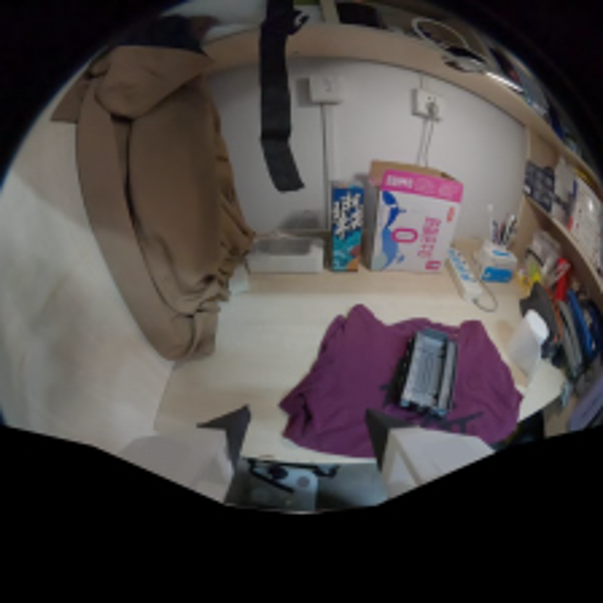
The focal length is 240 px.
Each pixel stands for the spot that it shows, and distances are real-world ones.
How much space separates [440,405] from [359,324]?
0.732 ft

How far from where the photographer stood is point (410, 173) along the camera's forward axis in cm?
41.3

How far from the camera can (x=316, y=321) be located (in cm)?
49.9

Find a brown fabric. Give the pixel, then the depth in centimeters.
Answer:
(154, 189), 26.2 centimeters

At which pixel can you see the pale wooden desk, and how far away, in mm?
(257,337), 477 mm

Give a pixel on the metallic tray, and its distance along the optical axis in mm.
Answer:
(429, 370), 371 mm

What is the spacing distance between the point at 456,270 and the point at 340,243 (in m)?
0.343

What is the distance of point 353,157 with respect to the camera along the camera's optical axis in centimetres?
56.2

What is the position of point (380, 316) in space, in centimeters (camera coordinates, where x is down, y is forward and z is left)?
(2.9, 49.7, -17.4)

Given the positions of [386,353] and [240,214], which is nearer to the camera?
[386,353]

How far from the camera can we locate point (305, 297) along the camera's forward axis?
555 mm

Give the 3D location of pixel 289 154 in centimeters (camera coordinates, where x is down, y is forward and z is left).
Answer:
(-20.9, 28.3, 1.7)

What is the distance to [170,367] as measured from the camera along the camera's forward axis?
42.3 centimetres

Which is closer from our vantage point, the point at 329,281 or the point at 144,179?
the point at 144,179

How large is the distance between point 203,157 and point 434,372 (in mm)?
545

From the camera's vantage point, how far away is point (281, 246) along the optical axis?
2.040 feet

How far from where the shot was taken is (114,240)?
242 millimetres

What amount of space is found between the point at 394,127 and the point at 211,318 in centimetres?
69.7

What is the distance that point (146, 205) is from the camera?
0.864 feet

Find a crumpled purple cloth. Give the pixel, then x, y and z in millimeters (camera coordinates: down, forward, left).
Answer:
(353,383), at (137, 377, -89)

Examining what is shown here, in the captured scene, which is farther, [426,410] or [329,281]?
[329,281]
